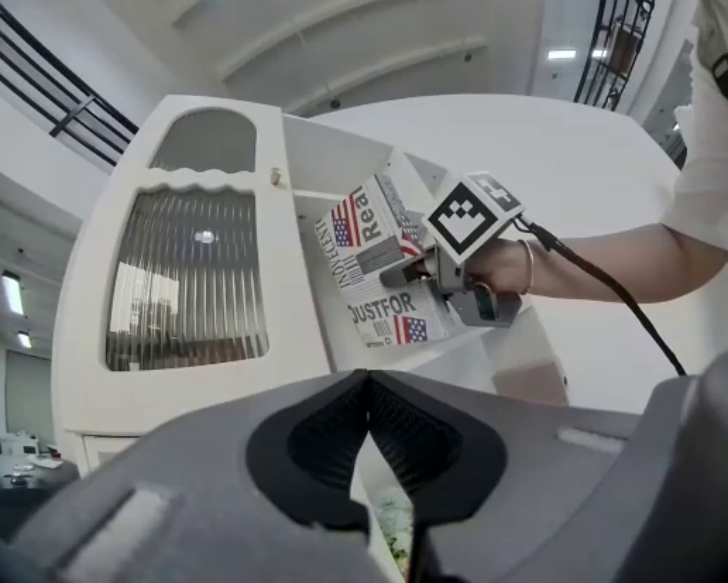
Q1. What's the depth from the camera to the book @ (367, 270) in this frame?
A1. 1 foot

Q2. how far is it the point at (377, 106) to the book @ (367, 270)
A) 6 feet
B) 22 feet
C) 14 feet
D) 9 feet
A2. A) 6 feet

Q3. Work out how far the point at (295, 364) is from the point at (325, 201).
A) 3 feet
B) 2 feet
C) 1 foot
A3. C) 1 foot

